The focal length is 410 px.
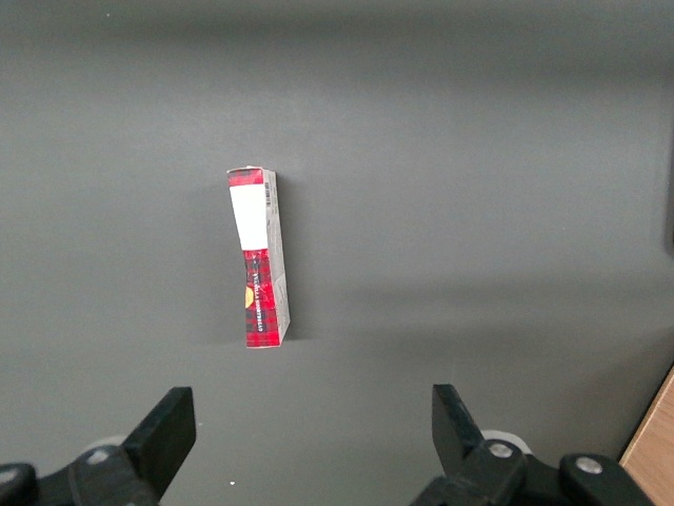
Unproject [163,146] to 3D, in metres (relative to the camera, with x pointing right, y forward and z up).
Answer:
(-0.220, 0.507, 0.140)

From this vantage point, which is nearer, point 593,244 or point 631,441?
point 593,244

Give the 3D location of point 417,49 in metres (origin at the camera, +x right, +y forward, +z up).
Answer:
(0.093, 0.486, 0.250)

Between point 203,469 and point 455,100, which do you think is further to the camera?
point 203,469

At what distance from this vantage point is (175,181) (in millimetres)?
515

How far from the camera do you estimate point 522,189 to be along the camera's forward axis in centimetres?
51.7

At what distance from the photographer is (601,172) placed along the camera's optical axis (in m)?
0.51

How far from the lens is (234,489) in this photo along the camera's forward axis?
605 mm

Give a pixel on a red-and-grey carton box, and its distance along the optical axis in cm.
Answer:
(260, 258), 47.2 cm

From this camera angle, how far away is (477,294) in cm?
54.4

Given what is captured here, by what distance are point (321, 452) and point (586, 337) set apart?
0.40 metres

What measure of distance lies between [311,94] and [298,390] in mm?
392

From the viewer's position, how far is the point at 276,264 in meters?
0.48

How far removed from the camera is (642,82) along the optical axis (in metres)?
0.49

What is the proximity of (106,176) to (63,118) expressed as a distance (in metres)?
0.08

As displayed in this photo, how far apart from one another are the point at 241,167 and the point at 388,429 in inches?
16.43

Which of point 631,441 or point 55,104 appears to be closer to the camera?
point 55,104

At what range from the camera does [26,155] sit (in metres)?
0.51
